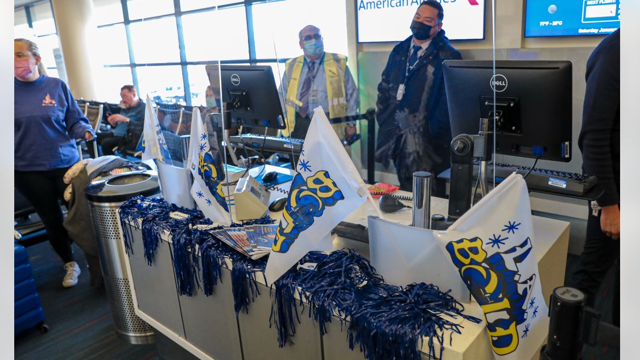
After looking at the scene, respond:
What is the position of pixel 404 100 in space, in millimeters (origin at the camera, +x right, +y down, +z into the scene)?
(350, -331, 1979)

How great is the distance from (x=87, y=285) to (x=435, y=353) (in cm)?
276

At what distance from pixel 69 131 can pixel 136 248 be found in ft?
4.00

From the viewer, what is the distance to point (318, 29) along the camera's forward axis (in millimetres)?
2183

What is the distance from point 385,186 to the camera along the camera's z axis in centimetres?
206

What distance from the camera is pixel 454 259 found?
3.87 ft

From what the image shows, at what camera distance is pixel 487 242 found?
114 cm

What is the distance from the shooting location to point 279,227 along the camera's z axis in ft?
4.80

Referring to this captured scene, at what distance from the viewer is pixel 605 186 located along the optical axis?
5.90ft

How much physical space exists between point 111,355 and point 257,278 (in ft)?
4.47

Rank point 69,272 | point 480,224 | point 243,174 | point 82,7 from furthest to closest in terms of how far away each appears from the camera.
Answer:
point 82,7
point 69,272
point 243,174
point 480,224

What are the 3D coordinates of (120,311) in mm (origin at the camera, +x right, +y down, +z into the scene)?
(-1072, 707, 2545)

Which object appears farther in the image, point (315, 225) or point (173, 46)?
point (173, 46)

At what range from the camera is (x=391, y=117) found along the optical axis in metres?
2.10

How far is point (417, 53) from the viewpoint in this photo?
5.91 ft

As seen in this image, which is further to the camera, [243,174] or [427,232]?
[243,174]

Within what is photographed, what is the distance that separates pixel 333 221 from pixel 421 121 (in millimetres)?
720

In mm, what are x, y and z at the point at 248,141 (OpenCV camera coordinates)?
(-386, -205, 2553)

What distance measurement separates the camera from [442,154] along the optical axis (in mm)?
1794

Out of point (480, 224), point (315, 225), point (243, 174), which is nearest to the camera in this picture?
point (480, 224)

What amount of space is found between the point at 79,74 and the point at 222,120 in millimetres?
7729

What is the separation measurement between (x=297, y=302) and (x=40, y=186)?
2.27 m

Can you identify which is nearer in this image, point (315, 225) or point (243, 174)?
point (315, 225)
